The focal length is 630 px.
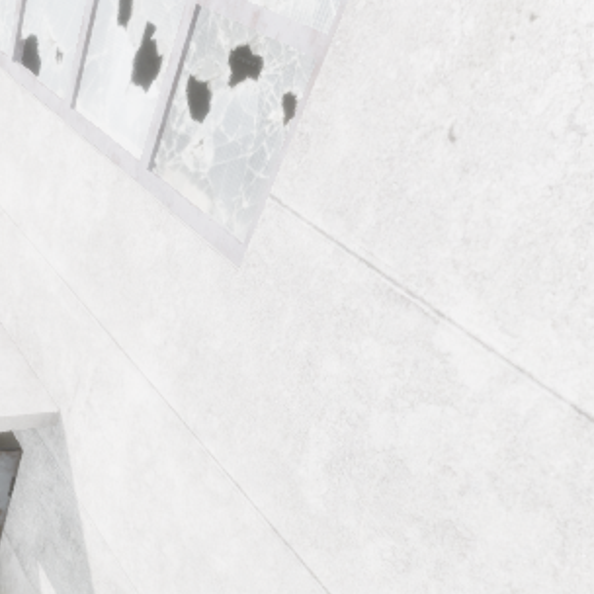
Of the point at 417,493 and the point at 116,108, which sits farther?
the point at 116,108

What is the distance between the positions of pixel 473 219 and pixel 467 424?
29.7 inches

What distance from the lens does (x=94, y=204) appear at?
4.27 m

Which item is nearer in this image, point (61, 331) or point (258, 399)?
point (258, 399)

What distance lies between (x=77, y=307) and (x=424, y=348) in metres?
2.79

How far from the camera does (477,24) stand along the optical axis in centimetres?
255

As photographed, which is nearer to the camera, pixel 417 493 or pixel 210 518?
pixel 417 493

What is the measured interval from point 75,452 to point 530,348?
134 inches

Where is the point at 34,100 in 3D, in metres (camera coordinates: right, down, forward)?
(-2.01, -1.45, 4.87)

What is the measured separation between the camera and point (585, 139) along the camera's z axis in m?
2.28

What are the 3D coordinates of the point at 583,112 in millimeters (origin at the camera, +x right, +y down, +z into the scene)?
(876, -544, 2292)

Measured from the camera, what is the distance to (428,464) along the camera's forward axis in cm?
253

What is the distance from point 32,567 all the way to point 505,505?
14.3 ft

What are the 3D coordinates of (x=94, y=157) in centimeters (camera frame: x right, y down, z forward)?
(-137, -90, 428)

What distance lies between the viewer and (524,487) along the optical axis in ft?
7.50

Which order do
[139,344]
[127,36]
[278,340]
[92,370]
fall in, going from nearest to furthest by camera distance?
1. [278,340]
2. [139,344]
3. [92,370]
4. [127,36]

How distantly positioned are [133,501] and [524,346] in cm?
270

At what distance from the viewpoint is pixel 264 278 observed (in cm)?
319

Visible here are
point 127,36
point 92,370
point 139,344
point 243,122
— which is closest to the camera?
point 139,344

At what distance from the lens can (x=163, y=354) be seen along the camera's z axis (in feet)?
12.2

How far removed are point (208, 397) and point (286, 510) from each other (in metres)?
0.80

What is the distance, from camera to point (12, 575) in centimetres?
522

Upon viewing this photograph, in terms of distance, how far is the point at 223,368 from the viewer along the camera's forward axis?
3360 mm
